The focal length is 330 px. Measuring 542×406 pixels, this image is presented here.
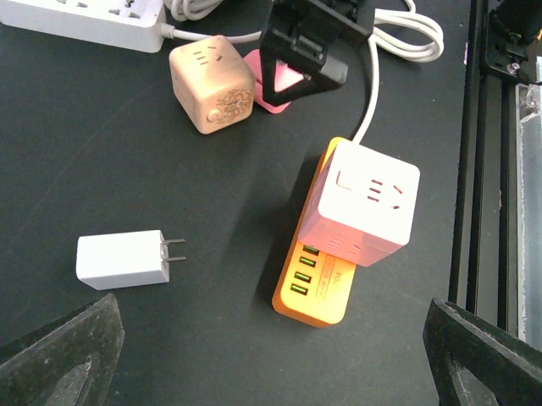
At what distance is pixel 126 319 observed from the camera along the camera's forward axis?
24.0 cm

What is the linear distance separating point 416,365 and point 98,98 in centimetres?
36.3

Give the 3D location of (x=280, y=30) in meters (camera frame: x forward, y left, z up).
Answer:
(0.214, -0.005, 0.113)

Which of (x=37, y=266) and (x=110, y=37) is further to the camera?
(x=110, y=37)

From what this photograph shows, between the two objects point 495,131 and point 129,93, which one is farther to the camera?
point 495,131

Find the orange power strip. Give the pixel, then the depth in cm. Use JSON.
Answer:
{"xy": [315, 291], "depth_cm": 24.0}

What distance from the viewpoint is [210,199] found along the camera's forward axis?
0.949 ft

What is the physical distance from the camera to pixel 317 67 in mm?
224

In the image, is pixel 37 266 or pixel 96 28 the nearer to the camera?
pixel 37 266

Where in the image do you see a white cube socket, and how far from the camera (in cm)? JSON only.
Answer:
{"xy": [362, 203], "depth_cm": 20.6}

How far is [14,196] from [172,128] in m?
0.138

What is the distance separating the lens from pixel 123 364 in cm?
22.8

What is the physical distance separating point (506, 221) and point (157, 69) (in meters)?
0.385

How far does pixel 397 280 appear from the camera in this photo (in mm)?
287

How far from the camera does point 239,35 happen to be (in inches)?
14.78

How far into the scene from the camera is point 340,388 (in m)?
0.244

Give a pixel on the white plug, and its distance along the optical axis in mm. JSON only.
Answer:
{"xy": [121, 259], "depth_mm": 210}

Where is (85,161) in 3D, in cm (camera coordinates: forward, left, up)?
(28.5, 16.1, 3.8)

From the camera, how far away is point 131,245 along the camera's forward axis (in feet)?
0.705

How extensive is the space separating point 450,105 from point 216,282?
33.3 cm
